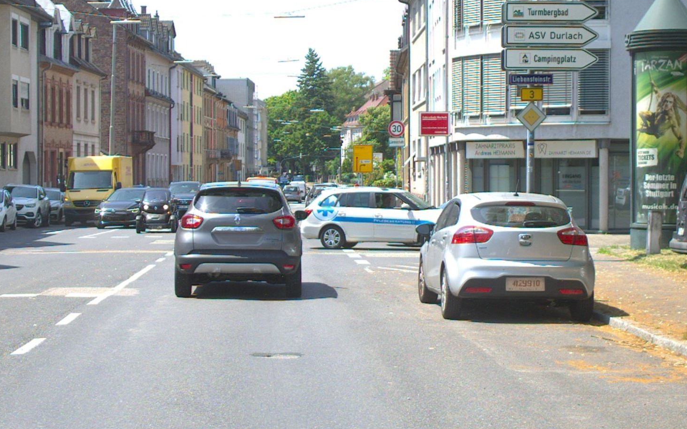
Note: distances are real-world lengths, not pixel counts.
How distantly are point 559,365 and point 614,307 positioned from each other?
577 cm

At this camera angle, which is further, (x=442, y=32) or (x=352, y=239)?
(x=442, y=32)

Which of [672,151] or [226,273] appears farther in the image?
[672,151]

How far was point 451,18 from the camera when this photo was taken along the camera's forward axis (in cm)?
5966

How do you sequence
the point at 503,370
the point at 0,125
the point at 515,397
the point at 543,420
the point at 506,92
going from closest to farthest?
the point at 543,420, the point at 515,397, the point at 503,370, the point at 506,92, the point at 0,125

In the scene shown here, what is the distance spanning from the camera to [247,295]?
73.7 feet

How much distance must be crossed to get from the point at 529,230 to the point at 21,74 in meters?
56.6

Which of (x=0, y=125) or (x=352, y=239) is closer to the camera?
(x=352, y=239)

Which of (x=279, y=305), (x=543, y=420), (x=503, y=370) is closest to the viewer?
(x=543, y=420)

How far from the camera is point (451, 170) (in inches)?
2394

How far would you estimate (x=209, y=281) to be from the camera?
2182 centimetres

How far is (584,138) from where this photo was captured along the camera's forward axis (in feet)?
157

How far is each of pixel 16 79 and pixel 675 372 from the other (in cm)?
6117

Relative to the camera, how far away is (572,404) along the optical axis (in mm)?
11651

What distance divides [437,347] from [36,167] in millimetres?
63510

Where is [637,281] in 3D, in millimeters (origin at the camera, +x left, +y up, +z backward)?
(-4328, -986, -23972)

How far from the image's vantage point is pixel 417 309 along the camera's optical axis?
802 inches

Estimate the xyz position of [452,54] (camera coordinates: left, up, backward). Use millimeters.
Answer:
(-3944, 5783, -58690)

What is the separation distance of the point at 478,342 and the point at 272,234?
5699 mm

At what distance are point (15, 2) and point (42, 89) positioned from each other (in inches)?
211

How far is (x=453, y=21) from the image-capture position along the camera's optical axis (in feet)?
190

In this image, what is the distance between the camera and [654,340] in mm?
16617

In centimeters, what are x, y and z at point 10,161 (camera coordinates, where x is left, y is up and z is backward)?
(1479, 232, -7144)
